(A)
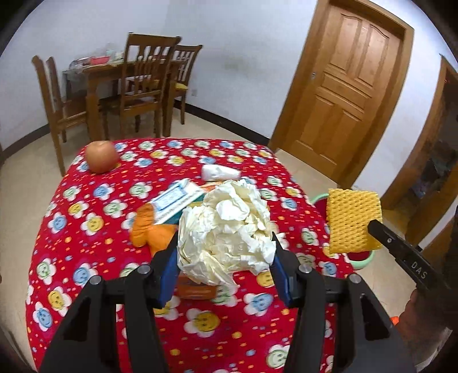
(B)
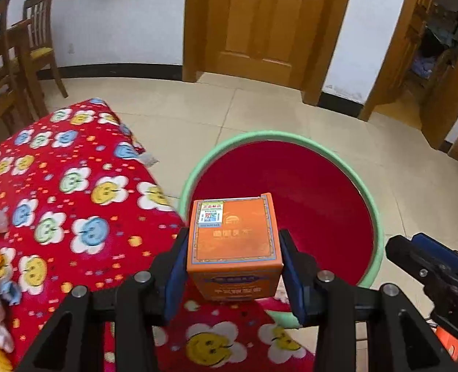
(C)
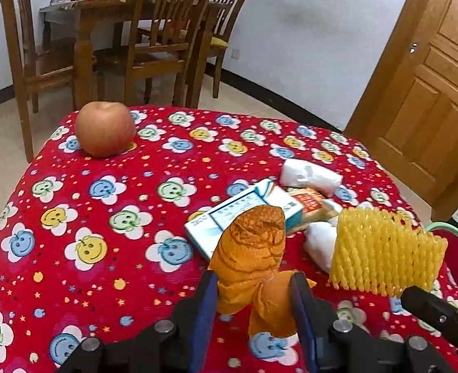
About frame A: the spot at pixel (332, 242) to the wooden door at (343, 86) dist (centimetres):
180
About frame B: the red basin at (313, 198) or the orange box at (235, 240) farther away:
red basin
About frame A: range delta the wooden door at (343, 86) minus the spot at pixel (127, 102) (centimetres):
24
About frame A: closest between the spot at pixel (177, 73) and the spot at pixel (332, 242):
spot at pixel (332, 242)
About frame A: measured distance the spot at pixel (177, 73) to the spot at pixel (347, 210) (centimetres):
152
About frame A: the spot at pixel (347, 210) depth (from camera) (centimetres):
18
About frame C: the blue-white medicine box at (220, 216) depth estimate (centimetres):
21
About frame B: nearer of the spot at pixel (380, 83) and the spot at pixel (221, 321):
spot at pixel (221, 321)
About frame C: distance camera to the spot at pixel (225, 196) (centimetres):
26
